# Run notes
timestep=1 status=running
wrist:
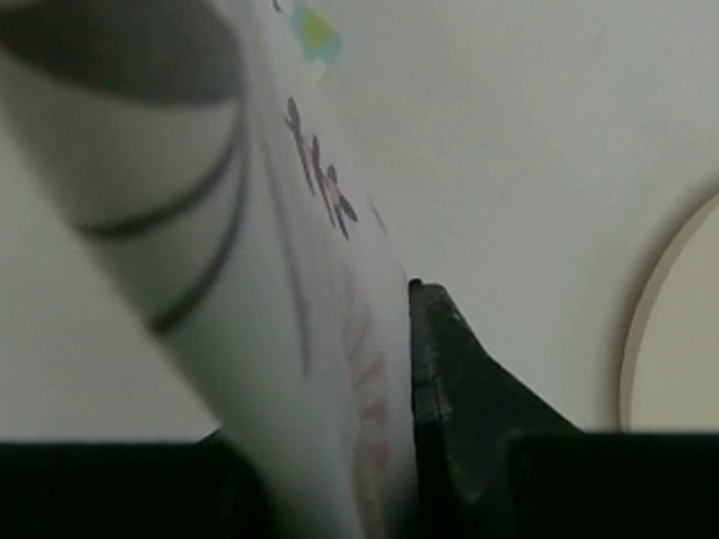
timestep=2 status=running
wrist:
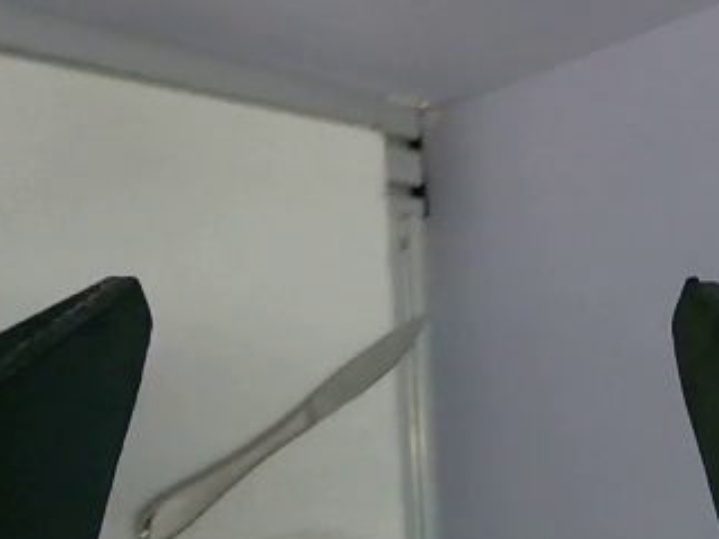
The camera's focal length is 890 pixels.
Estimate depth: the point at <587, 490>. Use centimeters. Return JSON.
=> {"result_cm": 46.2}
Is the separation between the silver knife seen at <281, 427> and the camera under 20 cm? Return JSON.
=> {"result": false}
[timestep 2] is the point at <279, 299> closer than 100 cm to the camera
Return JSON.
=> {"result": true}
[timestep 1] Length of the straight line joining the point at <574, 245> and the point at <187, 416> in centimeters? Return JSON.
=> {"result_cm": 17.3}
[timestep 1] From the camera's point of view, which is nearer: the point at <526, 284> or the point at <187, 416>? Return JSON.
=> {"result": "point at <187, 416>"}
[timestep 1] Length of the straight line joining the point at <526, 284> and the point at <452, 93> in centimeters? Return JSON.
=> {"result_cm": 9.1}
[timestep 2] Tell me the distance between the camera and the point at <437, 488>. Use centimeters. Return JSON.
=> {"result_cm": 50.3}
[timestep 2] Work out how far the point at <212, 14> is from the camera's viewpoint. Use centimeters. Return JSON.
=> {"result_cm": 40.2}
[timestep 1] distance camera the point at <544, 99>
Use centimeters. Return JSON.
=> {"result_cm": 35.0}
